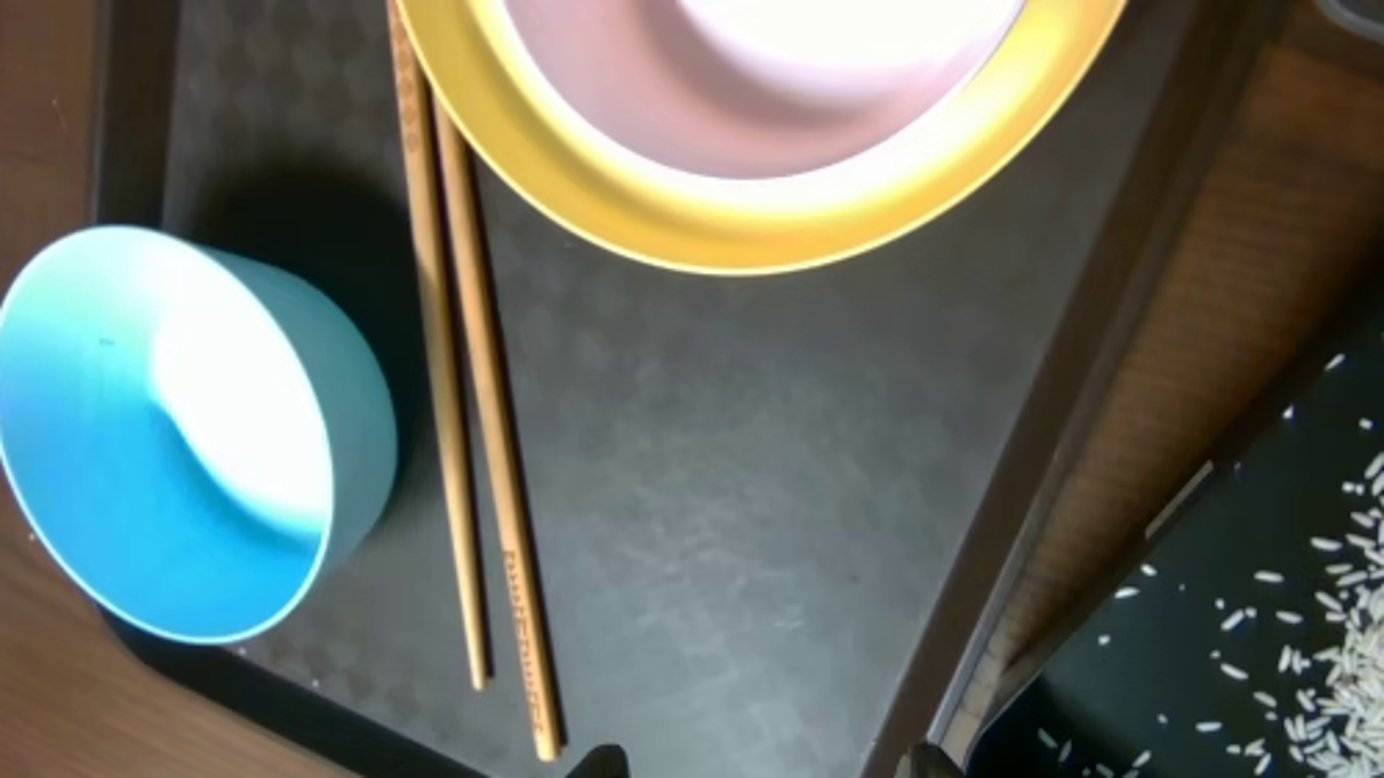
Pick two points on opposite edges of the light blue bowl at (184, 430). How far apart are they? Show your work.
Physical span: about 11.6 cm
Edge pixels: (50, 552), (308, 282)
Span in pixels = sqrt((308 - 50)^2 + (552 - 282)^2) = 373 px
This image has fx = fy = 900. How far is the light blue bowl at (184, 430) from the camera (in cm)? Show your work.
Distance from the camera = focal length * physical span / span in pixels = 900 * 11.6 / 373 = 28.0 cm
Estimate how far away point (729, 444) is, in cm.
25.7
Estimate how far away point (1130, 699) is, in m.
0.246
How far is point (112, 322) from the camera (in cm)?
27.5
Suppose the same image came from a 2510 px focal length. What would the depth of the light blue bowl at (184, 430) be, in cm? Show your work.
Distance from the camera = focal length * physical span / span in pixels = 2510 * 11.6 / 373 = 78.1 cm
